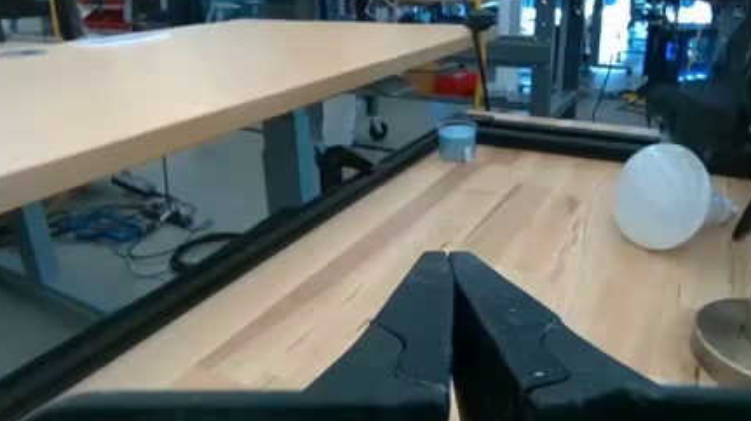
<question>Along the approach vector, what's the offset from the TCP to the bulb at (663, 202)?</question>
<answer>About 35.8 centimetres</answer>
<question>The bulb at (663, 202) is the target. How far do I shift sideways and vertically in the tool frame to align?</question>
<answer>21.5 centimetres to the right and 12.6 centimetres down</answer>
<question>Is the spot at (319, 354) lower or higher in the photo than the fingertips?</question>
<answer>Lower</answer>
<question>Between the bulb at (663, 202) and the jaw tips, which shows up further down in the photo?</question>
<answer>The jaw tips</answer>
